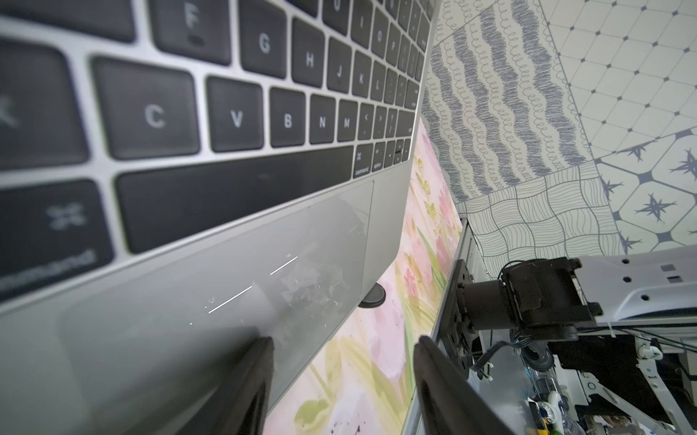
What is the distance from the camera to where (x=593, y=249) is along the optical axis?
0.530m

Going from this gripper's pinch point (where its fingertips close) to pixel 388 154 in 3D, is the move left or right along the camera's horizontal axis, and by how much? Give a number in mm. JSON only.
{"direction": "right", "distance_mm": 29}

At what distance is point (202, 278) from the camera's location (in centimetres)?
6.6

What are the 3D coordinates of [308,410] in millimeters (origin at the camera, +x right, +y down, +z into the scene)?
(-21, 106, 139)

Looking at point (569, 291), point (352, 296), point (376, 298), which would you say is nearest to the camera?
point (352, 296)

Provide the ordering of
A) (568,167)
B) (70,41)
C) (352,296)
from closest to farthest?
1. (70,41)
2. (352,296)
3. (568,167)

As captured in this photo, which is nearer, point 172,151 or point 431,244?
point 172,151

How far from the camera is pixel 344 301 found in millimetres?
157

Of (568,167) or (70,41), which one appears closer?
(70,41)

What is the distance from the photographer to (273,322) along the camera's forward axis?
9.8 cm

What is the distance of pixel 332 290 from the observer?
0.138 meters

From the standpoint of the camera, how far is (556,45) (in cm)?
47.0

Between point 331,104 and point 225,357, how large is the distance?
0.304 ft

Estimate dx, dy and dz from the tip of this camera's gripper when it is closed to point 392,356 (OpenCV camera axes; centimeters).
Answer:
(4.3, 7.0, 12.2)

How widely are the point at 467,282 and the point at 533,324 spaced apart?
15.5 centimetres

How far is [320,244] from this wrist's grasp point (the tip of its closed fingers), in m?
0.043

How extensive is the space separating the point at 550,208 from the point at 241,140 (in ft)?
2.254

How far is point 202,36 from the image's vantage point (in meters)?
0.052

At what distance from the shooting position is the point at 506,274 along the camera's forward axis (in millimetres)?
315

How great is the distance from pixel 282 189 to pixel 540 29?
0.650 m

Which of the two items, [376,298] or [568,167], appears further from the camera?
[568,167]

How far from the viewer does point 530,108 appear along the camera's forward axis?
0.516m

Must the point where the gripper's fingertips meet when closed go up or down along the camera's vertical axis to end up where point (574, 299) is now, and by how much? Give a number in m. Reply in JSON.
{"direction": "down", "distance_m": 0.038}

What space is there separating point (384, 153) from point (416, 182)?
26.5 centimetres

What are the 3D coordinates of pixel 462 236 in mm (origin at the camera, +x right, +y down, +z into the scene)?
(263, 52, 545)

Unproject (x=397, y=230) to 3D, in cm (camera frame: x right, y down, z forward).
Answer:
(4.9, 1.6, 22.7)

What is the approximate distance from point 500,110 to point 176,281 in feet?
2.169
